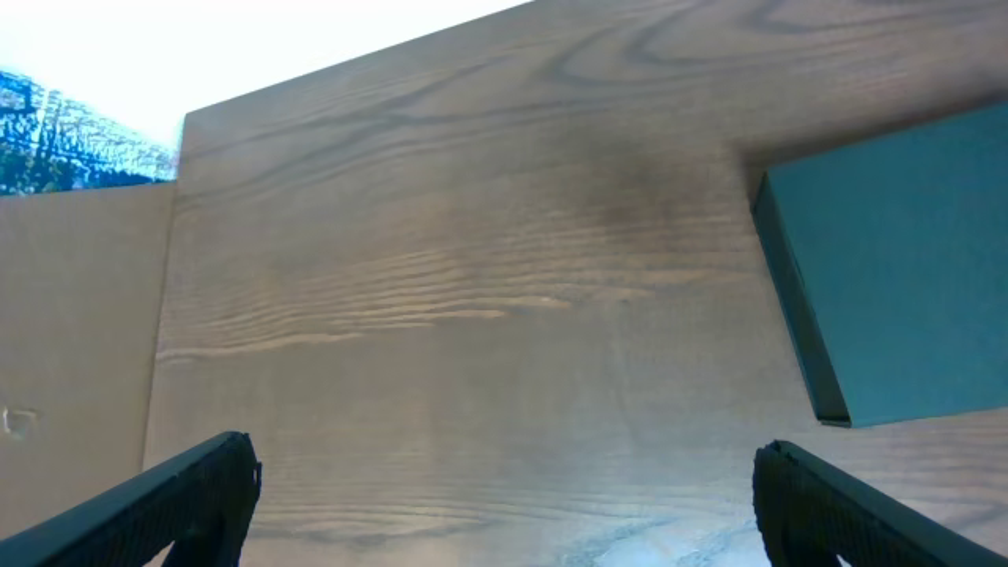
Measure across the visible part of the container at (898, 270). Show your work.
True span ≈ 18.3 cm
Opposite edges: (877, 137), (918, 417)
Span in pixels = √((918 - 877)² + (417 - 137)²) = 283 px
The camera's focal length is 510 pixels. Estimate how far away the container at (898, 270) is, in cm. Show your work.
Distance = focal length · true span / span in pixels = 510 · 18.3 / 283 = 33.0 cm
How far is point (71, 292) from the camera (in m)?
0.553
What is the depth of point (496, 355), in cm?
48.2
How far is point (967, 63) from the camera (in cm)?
41.4
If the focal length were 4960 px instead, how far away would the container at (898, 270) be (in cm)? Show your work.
Distance = focal length · true span / span in pixels = 4960 · 18.3 / 283 = 320.7 cm
